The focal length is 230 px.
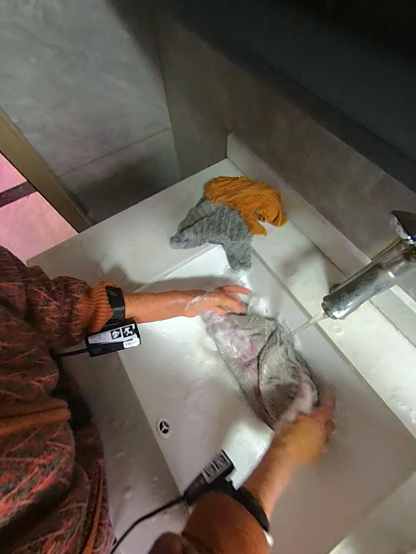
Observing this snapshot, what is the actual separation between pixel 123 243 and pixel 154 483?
0.39m

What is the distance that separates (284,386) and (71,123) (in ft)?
2.67

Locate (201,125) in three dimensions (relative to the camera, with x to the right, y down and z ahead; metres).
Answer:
(-0.021, -0.497, 0.743)

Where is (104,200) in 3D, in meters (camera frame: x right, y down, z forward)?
(-0.376, -0.279, 0.822)

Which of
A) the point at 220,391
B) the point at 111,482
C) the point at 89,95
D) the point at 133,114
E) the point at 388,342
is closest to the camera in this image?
the point at 111,482

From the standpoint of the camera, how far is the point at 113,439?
32.3cm

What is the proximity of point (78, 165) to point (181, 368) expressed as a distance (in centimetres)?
65.1

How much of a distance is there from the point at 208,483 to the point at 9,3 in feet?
2.66

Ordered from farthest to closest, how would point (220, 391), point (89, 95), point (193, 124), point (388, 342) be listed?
point (193, 124), point (89, 95), point (220, 391), point (388, 342)

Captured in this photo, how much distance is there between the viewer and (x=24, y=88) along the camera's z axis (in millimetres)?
494

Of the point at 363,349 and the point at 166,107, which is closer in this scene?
the point at 363,349

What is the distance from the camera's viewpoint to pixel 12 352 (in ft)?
0.62

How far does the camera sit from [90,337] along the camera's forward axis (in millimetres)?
310

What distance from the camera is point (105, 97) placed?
23.55 inches

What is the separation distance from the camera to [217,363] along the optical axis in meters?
0.48

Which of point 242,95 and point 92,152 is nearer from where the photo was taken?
point 242,95

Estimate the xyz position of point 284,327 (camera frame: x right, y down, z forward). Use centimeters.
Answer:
(16.0, 10.5, 47.1)

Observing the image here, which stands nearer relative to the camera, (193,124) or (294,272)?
(294,272)

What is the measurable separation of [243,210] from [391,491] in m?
0.45

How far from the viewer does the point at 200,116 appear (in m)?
0.71

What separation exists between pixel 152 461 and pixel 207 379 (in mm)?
167

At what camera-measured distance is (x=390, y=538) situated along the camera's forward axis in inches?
10.48

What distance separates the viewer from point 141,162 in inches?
31.53
